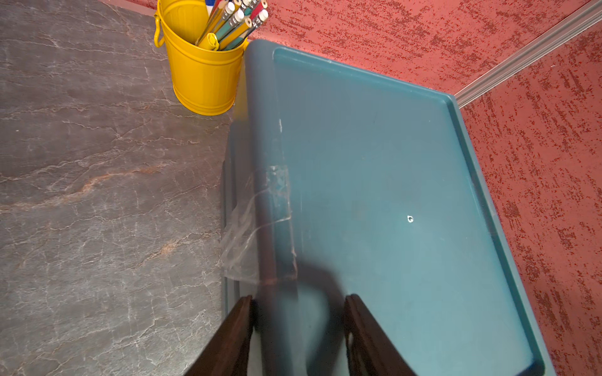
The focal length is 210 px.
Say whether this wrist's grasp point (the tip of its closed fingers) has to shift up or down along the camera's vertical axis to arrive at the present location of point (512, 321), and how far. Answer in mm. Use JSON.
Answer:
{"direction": "down", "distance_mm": 33}

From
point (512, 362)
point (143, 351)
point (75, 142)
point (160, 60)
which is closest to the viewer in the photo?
point (512, 362)

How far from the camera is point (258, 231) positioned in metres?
0.088

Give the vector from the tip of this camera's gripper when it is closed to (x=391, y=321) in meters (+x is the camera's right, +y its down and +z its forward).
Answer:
(0.045, 0.011, 0.008)

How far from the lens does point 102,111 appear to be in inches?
10.95

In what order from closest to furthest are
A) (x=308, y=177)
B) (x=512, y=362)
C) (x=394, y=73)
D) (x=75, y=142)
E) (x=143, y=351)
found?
(x=308, y=177) < (x=512, y=362) < (x=143, y=351) < (x=75, y=142) < (x=394, y=73)

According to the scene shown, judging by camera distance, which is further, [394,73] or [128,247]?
[394,73]

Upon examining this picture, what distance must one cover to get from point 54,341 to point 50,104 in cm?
25.1

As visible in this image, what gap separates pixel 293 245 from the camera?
9.1 centimetres

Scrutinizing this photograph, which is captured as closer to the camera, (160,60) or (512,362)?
(512,362)

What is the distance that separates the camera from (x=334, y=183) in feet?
0.373

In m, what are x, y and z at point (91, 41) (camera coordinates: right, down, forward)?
(-0.293, -0.193, 0.298)

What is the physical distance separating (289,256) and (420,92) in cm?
16.6

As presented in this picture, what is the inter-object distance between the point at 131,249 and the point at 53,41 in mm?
283

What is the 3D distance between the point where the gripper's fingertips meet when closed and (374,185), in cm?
7.4

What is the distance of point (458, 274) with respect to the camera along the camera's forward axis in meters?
0.132

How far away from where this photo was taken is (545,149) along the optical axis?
1.665 feet

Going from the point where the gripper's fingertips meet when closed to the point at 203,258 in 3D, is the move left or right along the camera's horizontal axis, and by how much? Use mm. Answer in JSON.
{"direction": "left", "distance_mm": 124}

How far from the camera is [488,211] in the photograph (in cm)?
15.9

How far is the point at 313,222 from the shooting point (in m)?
0.101

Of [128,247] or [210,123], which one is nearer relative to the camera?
[128,247]

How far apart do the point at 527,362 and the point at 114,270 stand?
0.367 meters

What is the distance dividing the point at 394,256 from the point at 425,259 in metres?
0.025

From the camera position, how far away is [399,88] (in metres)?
0.162

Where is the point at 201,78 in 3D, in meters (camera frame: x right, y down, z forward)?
(-0.122, -0.128, 0.267)

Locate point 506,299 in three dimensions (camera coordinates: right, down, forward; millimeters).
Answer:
(142, 72, 143)

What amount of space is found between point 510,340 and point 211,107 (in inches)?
15.07
